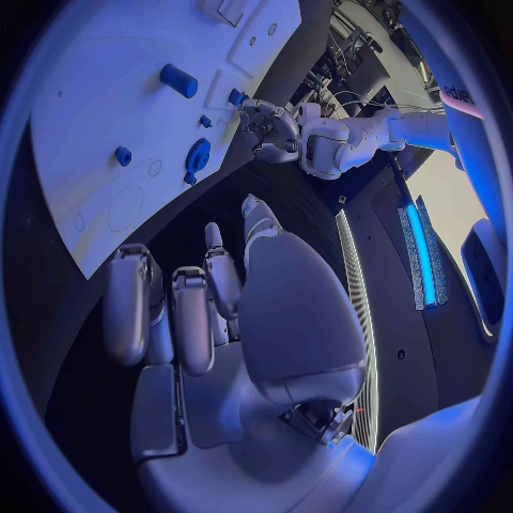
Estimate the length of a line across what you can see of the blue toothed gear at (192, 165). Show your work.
True size ≈ 7.6 cm
Edges: (185, 181), (206, 140)
Size in the image = sqrt((206 - 185)^2 + (181 - 140)^2) = 46 px
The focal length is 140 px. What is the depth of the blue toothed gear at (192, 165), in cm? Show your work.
Distance = focal length * true size / size in the image = 140 * 7.6 / 46 = 23.1 cm
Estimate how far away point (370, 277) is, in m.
1.816
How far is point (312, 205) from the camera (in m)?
2.221
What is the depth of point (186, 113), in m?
0.149
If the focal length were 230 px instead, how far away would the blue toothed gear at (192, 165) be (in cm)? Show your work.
Distance = focal length * true size / size in the image = 230 * 7.6 / 46 = 38.0 cm
